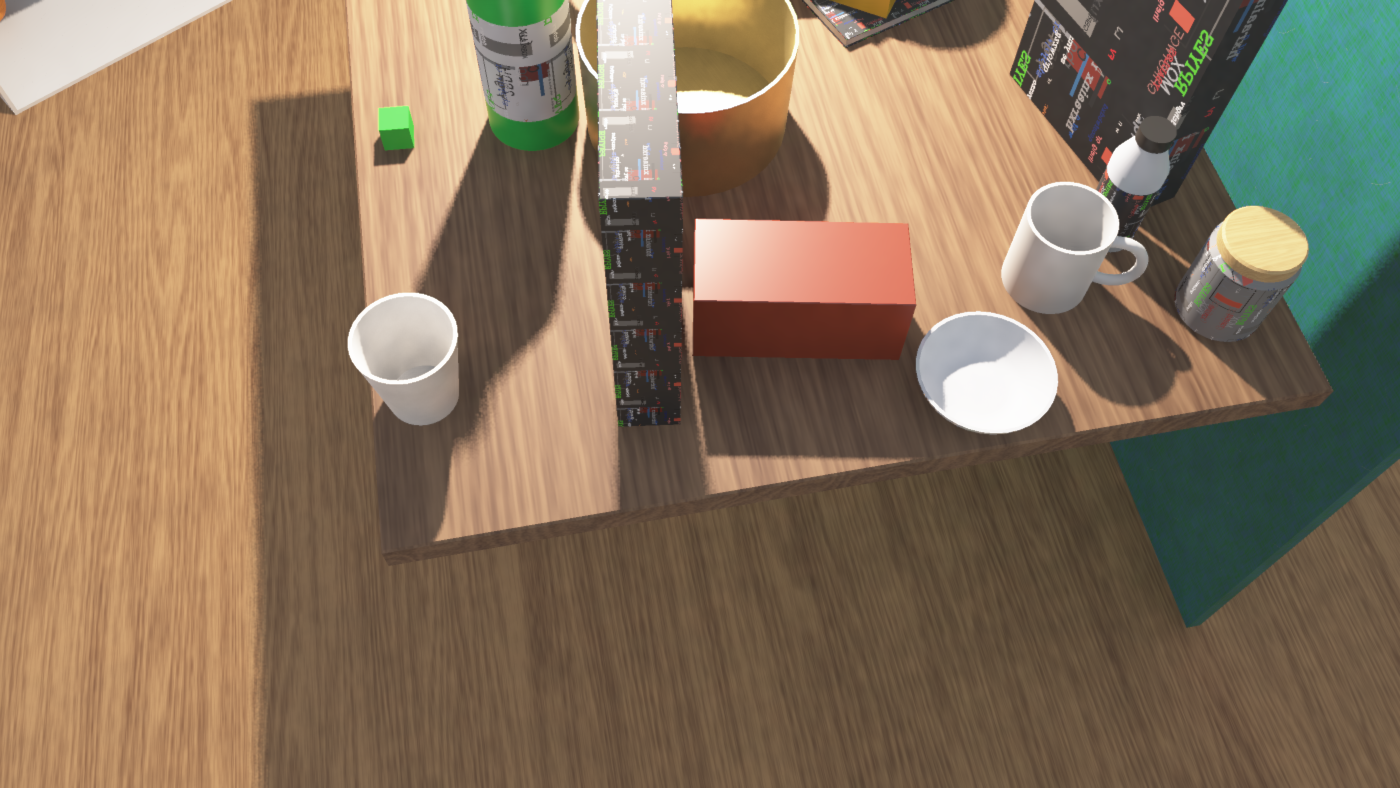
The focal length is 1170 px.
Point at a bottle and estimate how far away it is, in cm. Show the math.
Pixel: (1138, 173)
Endpoints: (1115, 209), (1165, 118)
Apparent size = √((1165 − 1115)² + (209 − 118)²) = 104 px
True size ≈ 8.7 cm
Depth = focal length × true size ÷ apparent size = 1170 × 8.7 ÷ 104 = 97.9 cm
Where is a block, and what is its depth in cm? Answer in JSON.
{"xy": [396, 128], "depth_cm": 110.0}
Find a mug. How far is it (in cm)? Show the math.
Pixel: (1067, 227)
Endpoints: (1001, 273), (1117, 220)
Apparent size = √((1117 − 1001)² + (273 − 220)²) = 128 px
True size ≈ 10.5 cm
Depth = focal length × true size ÷ apparent size = 1170 × 10.5 ÷ 128 = 96.0 cm
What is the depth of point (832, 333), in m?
0.981
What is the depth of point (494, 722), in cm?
153.0
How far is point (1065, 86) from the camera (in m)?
1.111
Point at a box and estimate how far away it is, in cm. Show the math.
Pixel: (641, 206)
Endpoints: (600, 213), (682, 212)
Apparent size = √((682 − 600)² + (213 − 212)²) = 82 px
True size ≈ 5.1 cm
Depth = focal length × true size ÷ apparent size = 1170 × 5.1 ÷ 82 = 72.8 cm
